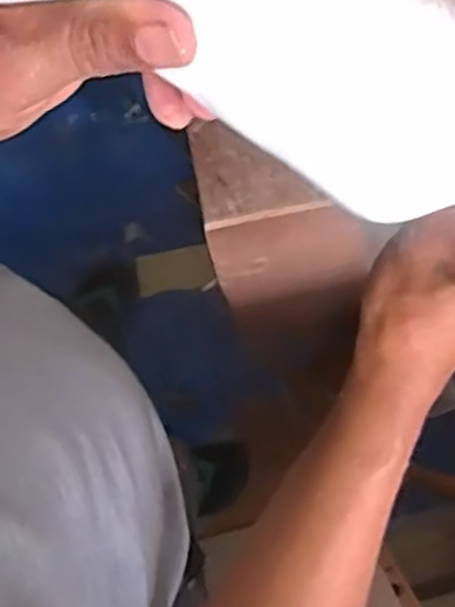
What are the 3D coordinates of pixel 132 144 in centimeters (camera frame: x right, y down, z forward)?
(-19.1, -32.9, 156.6)

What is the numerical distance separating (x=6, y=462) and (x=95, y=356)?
0.12 metres

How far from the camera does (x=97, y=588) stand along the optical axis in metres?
0.36

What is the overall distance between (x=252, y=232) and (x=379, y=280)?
40.1cm

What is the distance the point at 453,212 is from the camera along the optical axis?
1.139 ft

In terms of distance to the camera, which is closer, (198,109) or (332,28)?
(332,28)

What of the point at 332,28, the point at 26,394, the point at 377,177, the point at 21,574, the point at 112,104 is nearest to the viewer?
the point at 332,28

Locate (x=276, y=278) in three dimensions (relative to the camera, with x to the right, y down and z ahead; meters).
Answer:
(0.063, -0.033, 0.955)

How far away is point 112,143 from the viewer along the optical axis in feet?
5.19

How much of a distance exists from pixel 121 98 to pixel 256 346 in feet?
1.94

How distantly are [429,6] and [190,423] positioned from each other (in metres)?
1.31

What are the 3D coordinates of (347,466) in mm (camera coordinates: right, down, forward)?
(57, 74, 362)

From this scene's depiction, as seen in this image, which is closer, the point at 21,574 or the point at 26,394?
the point at 21,574

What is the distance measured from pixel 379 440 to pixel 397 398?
0.069 feet

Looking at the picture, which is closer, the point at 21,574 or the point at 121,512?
the point at 21,574

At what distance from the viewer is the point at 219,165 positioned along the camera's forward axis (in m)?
0.71

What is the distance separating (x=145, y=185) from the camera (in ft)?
5.06

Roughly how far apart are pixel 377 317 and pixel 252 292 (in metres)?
0.64

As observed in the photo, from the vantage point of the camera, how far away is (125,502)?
388 millimetres

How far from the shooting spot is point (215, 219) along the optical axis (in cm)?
70.4

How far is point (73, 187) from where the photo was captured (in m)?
1.58

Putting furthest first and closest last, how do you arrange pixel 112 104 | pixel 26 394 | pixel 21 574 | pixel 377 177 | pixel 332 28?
pixel 112 104
pixel 26 394
pixel 21 574
pixel 377 177
pixel 332 28

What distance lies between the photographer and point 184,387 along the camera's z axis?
1.47 meters
